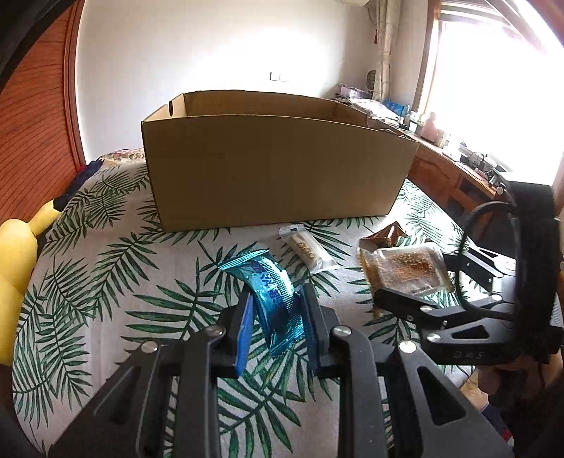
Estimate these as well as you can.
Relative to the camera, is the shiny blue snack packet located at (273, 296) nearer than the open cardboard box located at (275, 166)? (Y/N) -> Y
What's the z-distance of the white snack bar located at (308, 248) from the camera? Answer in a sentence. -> It's about 20.0 cm away.
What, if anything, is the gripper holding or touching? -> A shiny blue packet.
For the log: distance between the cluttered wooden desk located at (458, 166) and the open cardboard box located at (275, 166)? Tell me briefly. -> Close to 128.7 cm.
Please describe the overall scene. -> A table covered with a white cloth bearing a green palm-leaf print holds an open cardboard box and several wrapped packets. A black gripper reaches in from the bottom edge, and another black device with a cable is visible at the right. Behind the table are a pale wall, a bright window and a cluttered wooden desk.
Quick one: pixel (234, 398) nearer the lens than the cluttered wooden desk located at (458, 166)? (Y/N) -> Y
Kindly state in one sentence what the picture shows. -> The picture shows a black gripper at a shiny blue packet above a leaf-patterned tablecloth, with an open cardboard box and other wrapped packets on the table.
